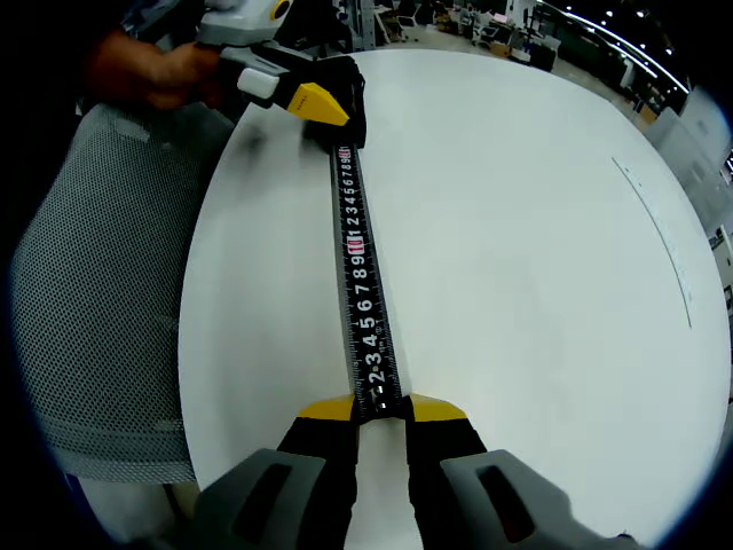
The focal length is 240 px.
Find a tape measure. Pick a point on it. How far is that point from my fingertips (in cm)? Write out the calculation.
Where the fingertips would meet: at (382, 393), depth ≈ 12.5 cm
Tape measure: at (368, 335), depth ≈ 12.6 cm
Forward = object depth − fingertip depth = 12.6 − 12.5 = 0.1 cm
Right of the fingertips ≈ -0.8 cm
Down from the fingertips ≈ -3.4 cm
Distance = √(forward² + right² + down²) = √(0.1² + (-0.8)² + (-3.4)²) = 3.5 cm
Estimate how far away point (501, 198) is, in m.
0.179
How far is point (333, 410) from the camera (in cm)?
8.8
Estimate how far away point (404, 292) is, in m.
0.153
